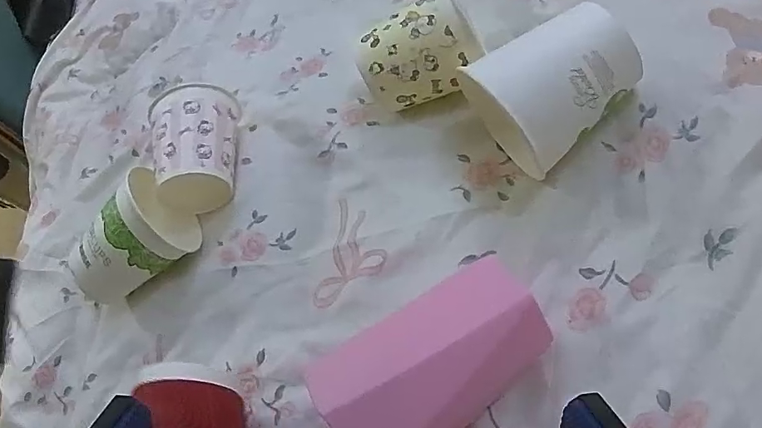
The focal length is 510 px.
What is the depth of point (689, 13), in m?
0.236
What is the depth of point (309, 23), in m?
0.394
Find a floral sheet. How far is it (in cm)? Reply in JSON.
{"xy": [752, 286], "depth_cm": 18.2}
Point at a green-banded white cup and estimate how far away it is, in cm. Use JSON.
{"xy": [128, 244], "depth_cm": 30.3}
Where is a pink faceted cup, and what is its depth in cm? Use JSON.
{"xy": [428, 369], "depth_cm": 19.3}
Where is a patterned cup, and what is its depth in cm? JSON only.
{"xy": [419, 49], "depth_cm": 26.7}
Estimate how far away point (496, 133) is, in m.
0.267
